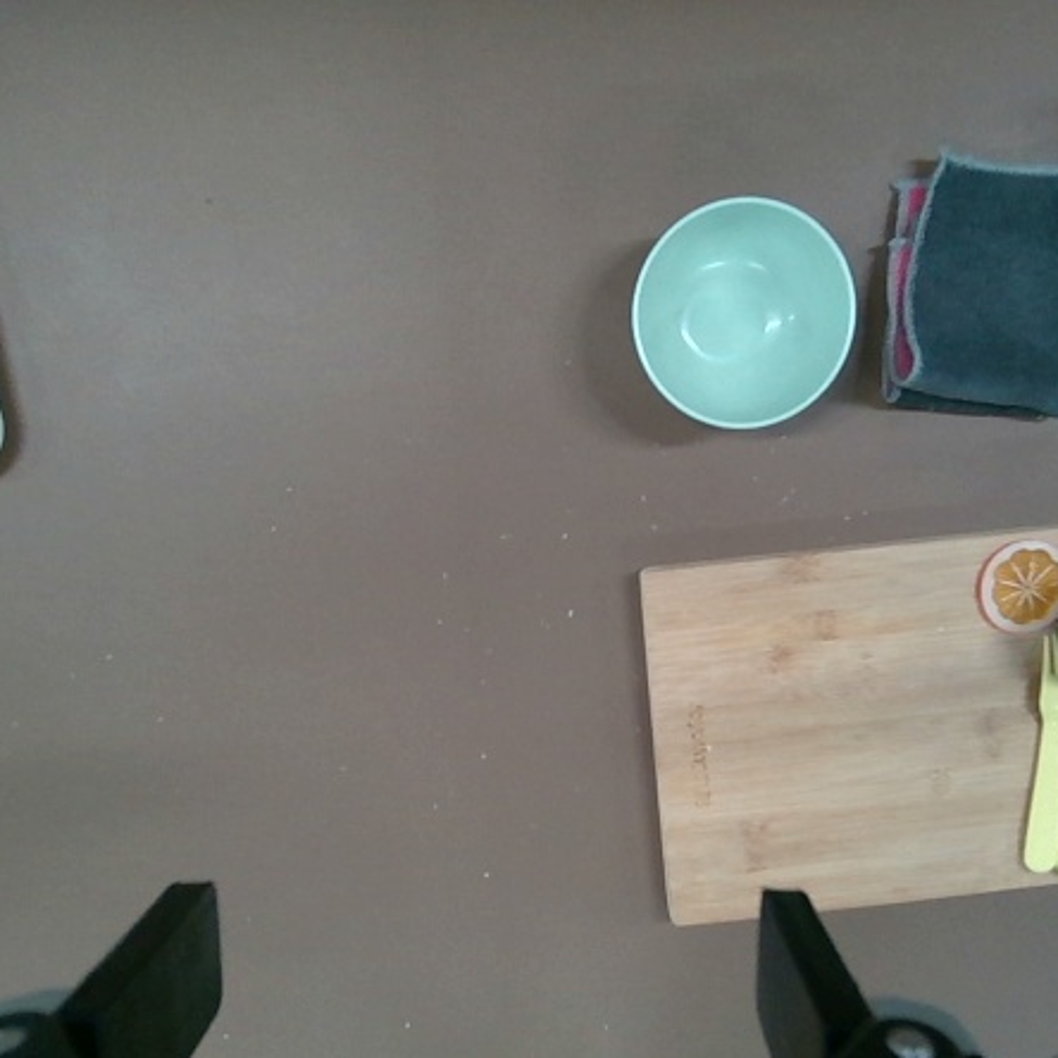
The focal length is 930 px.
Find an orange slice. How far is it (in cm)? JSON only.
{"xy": [1025, 577], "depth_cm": 55.6}
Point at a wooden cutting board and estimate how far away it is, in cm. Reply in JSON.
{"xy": [847, 727], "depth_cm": 57.6}
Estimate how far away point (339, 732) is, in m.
0.585
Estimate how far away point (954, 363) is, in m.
0.515
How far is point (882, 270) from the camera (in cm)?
53.6
